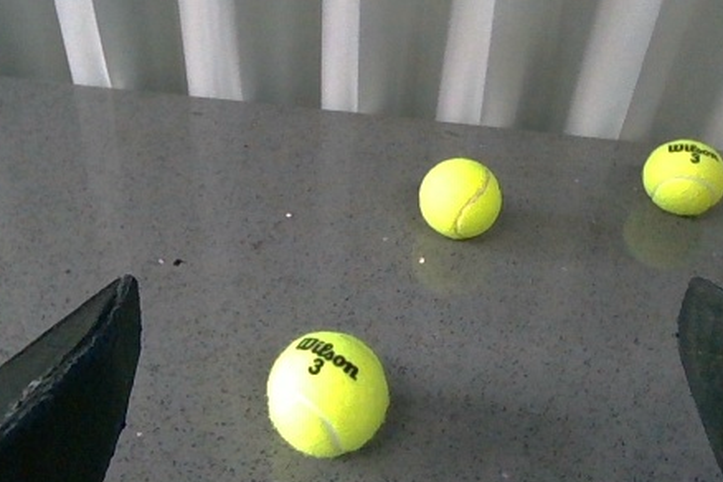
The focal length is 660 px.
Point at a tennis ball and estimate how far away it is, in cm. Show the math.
Position in the image: (327, 393)
Endpoints: (283, 350), (372, 439)
Span in the image = √((372 - 283)² + (439 - 350)²) = 126 px
Real span ≈ 6.7 cm
Depth = focal length · real span / span in the image = 660 · 6.7 / 126 = 35.1 cm
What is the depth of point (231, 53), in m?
0.72
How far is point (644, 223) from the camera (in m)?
0.59
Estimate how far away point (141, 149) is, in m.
0.66
